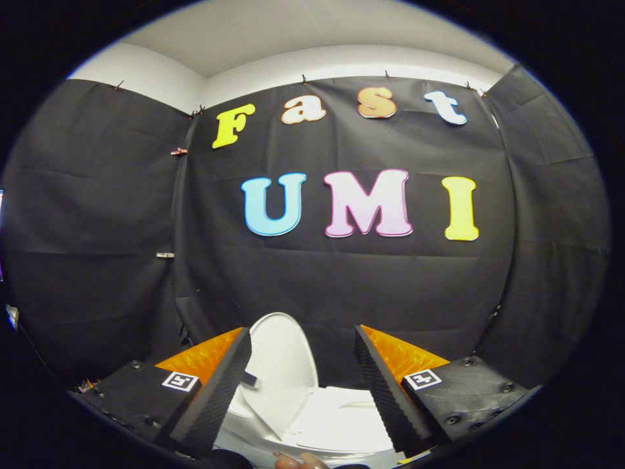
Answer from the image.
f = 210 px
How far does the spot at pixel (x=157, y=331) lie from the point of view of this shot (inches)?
It's about 37.2 inches away.
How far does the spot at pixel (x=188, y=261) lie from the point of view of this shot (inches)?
It's about 46.5 inches away.
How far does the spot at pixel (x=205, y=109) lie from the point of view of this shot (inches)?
It's about 52.2 inches away.
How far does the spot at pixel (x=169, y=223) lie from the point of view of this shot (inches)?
It's about 46.7 inches away.
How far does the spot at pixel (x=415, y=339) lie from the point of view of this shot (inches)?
It's about 30.1 inches away.
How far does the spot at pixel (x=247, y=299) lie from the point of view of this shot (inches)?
It's about 40.5 inches away.
